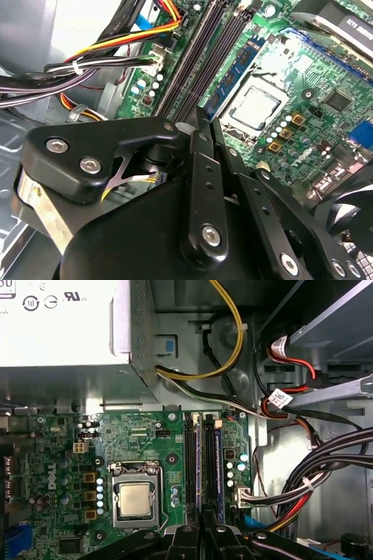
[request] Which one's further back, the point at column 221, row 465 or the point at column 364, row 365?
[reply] The point at column 364, row 365.
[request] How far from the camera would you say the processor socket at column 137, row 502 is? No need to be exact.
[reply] ~229 millimeters.
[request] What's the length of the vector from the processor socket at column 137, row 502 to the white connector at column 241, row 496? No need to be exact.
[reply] ~102 millimeters.
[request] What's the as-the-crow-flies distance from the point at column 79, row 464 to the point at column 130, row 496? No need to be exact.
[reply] ~62 millimeters.
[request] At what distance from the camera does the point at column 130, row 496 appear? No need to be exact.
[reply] ~228 millimeters.
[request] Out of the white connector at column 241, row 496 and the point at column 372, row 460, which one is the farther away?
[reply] The white connector at column 241, row 496.
